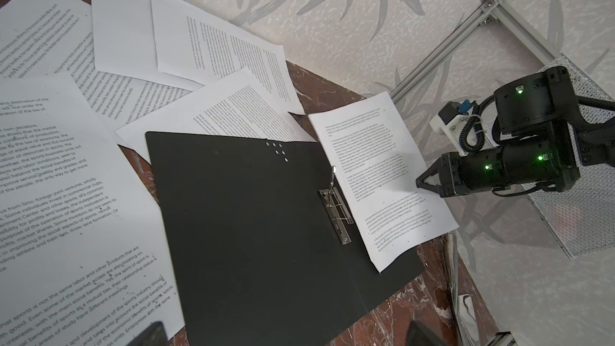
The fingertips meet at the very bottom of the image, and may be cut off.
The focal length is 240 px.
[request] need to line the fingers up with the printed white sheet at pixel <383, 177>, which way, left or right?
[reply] right
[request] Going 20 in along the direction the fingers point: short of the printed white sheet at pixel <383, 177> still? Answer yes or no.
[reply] no
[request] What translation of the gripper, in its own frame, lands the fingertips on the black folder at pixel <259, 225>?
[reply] left 1.3 in; down 3.9 in; forward 8.9 in
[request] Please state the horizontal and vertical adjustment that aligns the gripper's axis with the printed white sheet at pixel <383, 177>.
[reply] right 7.5 in; down 3.4 in
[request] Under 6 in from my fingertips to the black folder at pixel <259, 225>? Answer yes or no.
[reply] no
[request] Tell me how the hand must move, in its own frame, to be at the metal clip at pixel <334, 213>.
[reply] right 3.6 in; down 5.1 in; forward 12.2 in
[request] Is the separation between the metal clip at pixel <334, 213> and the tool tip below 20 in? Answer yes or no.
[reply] yes
